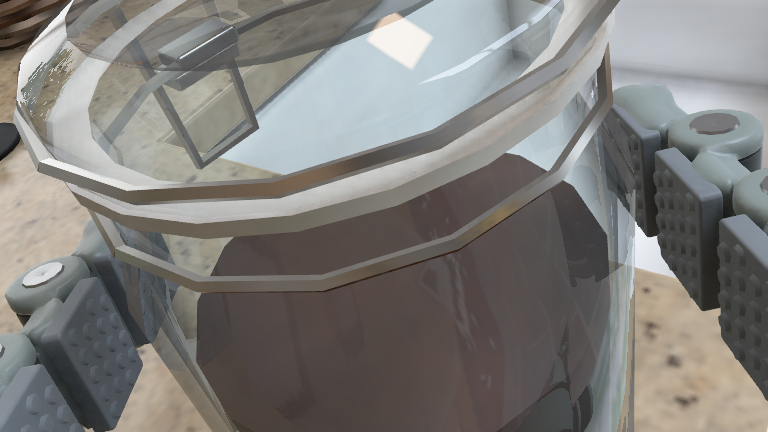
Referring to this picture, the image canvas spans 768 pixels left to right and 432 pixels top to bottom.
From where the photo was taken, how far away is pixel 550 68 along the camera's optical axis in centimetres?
8.3

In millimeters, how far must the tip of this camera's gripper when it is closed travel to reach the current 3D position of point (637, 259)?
598

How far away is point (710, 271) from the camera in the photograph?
11.1cm

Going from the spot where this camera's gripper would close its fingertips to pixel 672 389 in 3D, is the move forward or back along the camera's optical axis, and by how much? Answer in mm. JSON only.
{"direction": "forward", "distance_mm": 147}

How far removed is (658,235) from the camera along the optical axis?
0.127 metres

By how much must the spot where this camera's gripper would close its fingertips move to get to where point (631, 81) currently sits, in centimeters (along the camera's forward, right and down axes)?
(76.1, 31.9, -17.2)

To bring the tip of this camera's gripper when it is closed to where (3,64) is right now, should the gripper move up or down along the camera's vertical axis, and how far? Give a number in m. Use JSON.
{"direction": "up", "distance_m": 0.155}

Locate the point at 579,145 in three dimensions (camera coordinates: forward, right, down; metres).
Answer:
(0.100, 0.028, -0.010)

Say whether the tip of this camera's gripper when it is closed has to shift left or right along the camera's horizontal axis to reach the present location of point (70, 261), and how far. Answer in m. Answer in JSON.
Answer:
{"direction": "left", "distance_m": 0.059}

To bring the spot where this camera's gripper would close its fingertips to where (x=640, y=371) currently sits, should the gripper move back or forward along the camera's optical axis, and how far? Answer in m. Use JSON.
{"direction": "forward", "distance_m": 0.156}

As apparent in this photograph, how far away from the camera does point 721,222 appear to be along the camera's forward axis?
0.325ft

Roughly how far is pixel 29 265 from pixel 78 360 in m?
0.388

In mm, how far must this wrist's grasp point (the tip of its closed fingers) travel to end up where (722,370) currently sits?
216

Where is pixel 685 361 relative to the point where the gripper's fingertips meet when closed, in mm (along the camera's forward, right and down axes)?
(155, 131, 64)

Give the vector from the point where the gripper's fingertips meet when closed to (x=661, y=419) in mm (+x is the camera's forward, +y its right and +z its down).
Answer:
(138, 114, 84)

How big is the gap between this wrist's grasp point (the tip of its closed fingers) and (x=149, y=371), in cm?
26.4

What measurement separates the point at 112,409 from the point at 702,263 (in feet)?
0.336

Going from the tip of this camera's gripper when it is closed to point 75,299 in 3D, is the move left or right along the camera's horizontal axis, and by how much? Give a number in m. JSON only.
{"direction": "left", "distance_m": 0.053}

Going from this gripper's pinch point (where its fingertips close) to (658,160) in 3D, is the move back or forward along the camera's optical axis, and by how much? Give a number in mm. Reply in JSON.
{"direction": "back", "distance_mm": 30}
